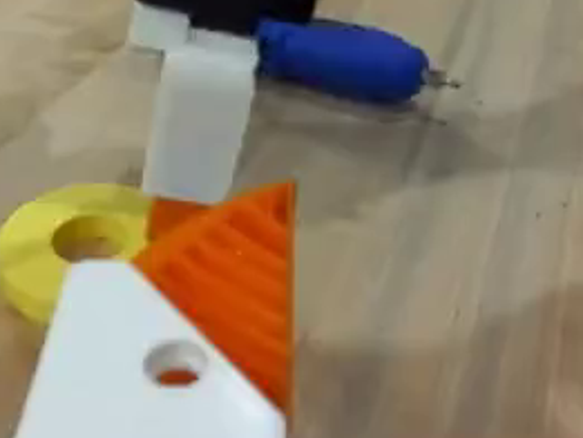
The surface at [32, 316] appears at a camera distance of 370mm.
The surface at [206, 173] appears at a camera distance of 286mm.
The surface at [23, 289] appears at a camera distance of 366mm.
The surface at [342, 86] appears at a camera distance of 529mm.
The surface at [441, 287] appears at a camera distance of 410mm.
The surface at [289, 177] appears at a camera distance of 472mm.
